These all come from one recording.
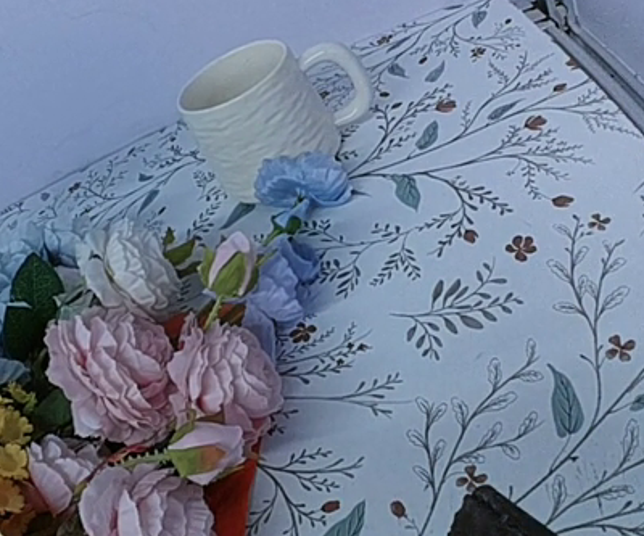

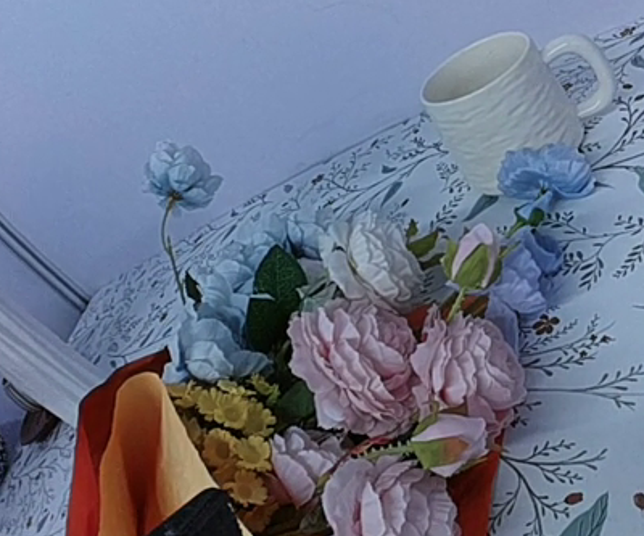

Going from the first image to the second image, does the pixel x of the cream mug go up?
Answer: Yes.
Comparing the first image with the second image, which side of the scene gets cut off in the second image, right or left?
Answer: Right.
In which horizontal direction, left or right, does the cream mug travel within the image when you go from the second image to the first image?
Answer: Left.
